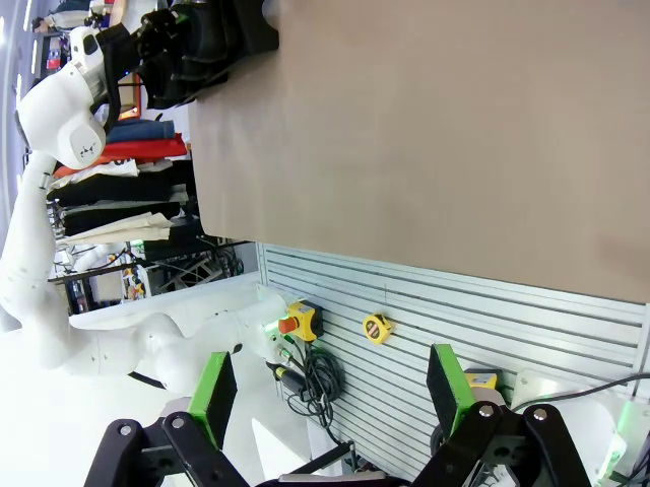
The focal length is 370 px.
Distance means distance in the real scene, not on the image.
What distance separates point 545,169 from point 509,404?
404 mm

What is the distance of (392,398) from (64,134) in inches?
31.84

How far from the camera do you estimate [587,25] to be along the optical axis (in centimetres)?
23.2

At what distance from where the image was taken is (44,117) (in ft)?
1.32

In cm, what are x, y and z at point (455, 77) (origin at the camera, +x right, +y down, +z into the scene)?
(14.6, -19.5, 36.6)

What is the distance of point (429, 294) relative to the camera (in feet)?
2.09

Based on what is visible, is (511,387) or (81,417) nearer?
(511,387)

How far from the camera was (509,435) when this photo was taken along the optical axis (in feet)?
0.31

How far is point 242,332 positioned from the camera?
0.93 metres

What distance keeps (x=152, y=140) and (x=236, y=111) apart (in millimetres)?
1138

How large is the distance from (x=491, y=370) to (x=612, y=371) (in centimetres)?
21.2

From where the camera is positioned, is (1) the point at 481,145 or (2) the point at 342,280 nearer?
(1) the point at 481,145

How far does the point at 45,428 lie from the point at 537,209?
172.9cm

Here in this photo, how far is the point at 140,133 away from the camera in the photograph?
5.283 feet

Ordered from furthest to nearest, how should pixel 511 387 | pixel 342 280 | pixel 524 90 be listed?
pixel 342 280, pixel 511 387, pixel 524 90

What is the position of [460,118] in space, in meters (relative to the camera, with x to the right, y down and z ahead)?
(0.151, -0.149, 0.375)

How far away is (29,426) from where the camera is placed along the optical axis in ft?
3.35

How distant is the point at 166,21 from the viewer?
496mm

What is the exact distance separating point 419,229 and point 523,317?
221 mm

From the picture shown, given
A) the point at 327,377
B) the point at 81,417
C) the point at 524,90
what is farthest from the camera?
the point at 81,417

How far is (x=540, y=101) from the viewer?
0.977 ft

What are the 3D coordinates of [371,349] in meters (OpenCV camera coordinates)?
(0.101, 0.217, 0.792)

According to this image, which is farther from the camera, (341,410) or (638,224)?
(341,410)
